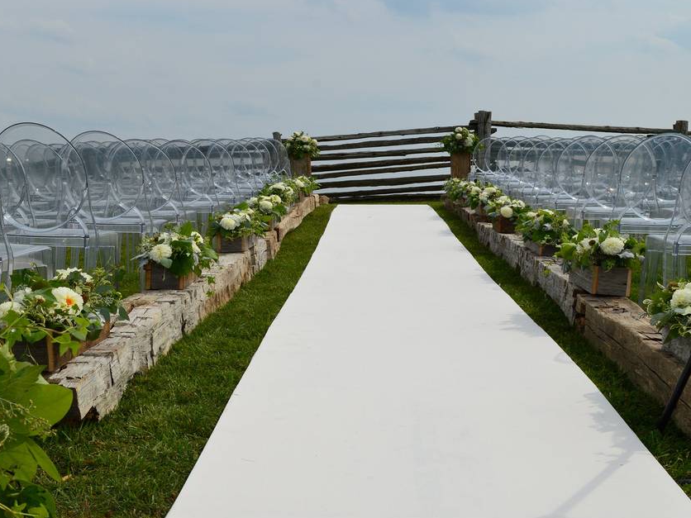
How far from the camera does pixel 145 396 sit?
10.4 feet

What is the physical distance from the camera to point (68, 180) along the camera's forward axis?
4763mm

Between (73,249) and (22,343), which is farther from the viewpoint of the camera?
(73,249)

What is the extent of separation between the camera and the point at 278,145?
12.6 metres

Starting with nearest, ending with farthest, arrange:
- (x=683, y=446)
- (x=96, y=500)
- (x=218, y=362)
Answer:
(x=96, y=500)
(x=683, y=446)
(x=218, y=362)

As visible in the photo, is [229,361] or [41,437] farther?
[229,361]

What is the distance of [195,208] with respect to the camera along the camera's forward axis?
6.87m

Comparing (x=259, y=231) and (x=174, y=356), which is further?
(x=259, y=231)

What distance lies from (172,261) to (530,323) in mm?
2085

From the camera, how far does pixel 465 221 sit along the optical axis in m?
10.2

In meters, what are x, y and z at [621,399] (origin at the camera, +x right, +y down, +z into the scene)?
(1.16, 0.59, 3.21)

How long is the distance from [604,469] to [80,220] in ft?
12.1

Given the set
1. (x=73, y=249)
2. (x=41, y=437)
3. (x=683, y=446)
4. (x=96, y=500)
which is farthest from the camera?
(x=73, y=249)

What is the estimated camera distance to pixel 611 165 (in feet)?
21.5

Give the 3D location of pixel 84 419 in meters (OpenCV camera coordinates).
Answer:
(-0.99, 0.61, 2.85)

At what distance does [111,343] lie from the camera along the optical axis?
3167mm

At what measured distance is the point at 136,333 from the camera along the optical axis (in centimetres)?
337

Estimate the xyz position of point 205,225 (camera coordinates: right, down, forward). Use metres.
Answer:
(-1.33, -0.31, 7.18)

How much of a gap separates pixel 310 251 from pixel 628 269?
12.9 ft

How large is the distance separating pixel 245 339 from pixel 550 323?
5.96 ft

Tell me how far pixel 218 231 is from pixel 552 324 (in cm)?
263

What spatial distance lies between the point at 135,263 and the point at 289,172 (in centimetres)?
704

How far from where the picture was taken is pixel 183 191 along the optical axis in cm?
707
